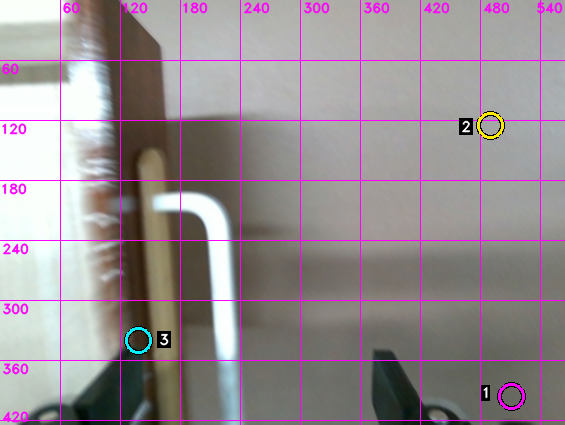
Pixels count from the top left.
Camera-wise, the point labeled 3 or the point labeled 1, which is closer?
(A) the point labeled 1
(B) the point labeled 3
(B)
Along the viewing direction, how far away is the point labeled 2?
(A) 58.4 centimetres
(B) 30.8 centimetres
(B)
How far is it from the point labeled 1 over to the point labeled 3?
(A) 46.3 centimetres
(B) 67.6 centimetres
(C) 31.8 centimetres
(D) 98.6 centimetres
(C)
